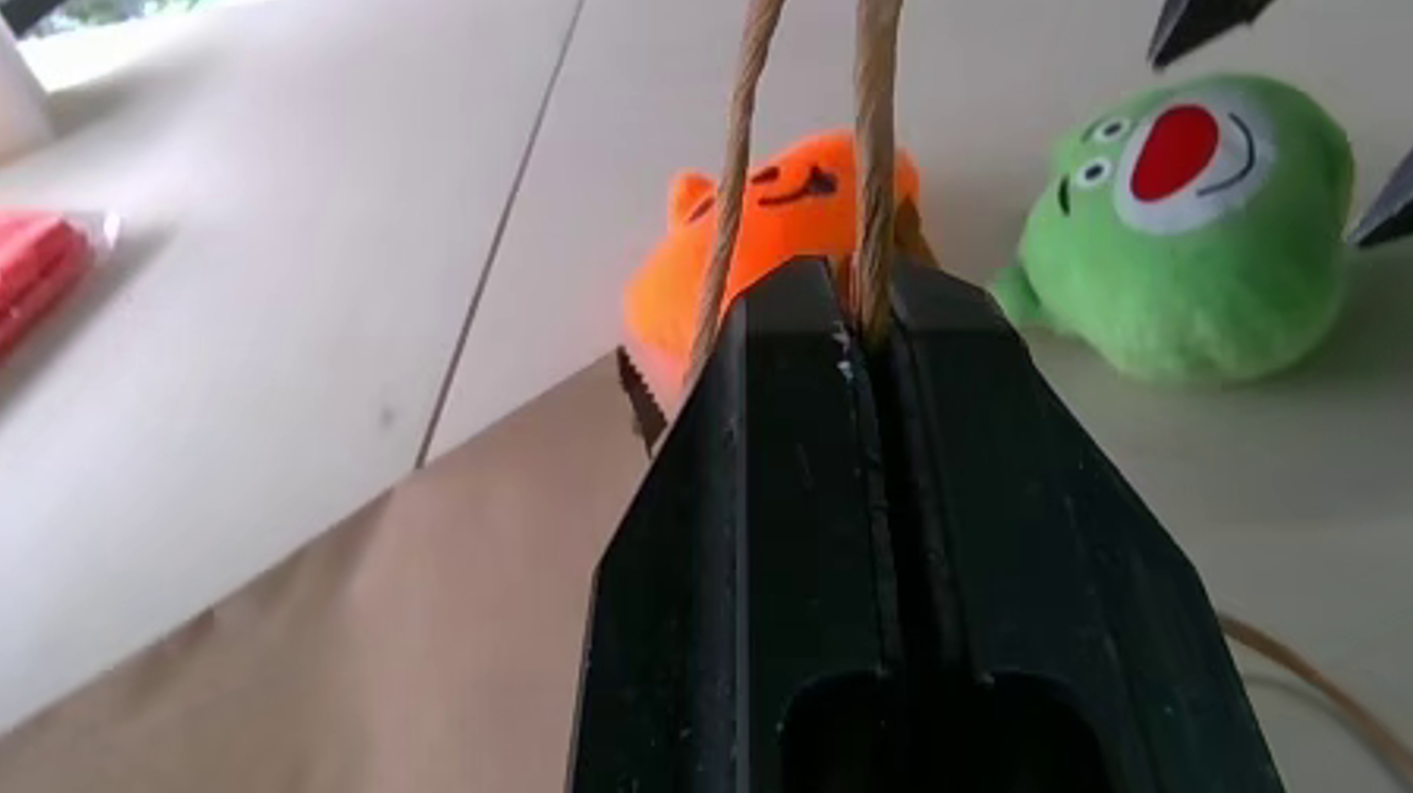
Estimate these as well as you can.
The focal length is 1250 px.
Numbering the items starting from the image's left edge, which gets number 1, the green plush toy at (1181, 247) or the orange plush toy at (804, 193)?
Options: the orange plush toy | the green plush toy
the orange plush toy
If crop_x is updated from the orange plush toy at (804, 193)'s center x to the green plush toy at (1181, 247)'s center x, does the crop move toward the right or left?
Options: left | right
right
